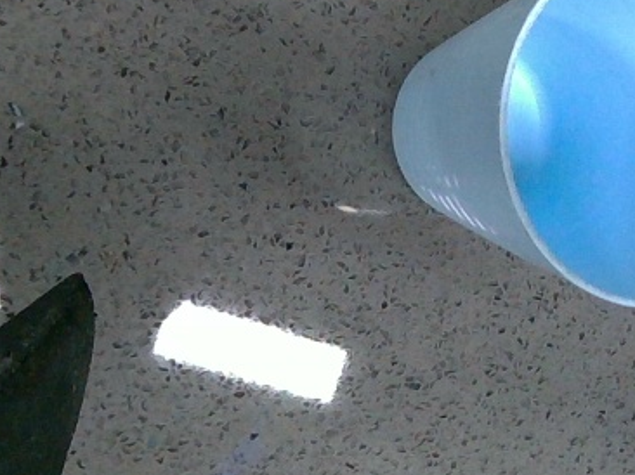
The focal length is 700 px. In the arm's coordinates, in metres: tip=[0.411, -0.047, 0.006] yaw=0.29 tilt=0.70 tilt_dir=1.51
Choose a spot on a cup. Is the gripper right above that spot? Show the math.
Cup: pixel (609, 125)
Where the gripper would land: (241, 281)
Error right in the image ≈ 0.098 m
Error up in the image ≈ 0.047 m
Image right, in the arm's axes = (cos(yaw), sin(yaw)) = (cos(0.29), sin(0.29)) = (0.958, 0.286)
Image up, in the arm's axes = (-sin(yaw), cos(yaw)) = (-0.286, 0.958)
Move = error right * image right + error up * image up = 0.098 * (0.958, 0.286) + 0.047 * (-0.286, 0.958) = (0.080, 0.073) m
New position = tip + move = (0.411, -0.047) + (0.080, 0.073) = (0.491, 0.026) m
Length of the move = sqrt(0.080^2 + 0.073^2) = 0.108 m
Lined up (within 0.02 m)? 0.108 >= 0.02, so no
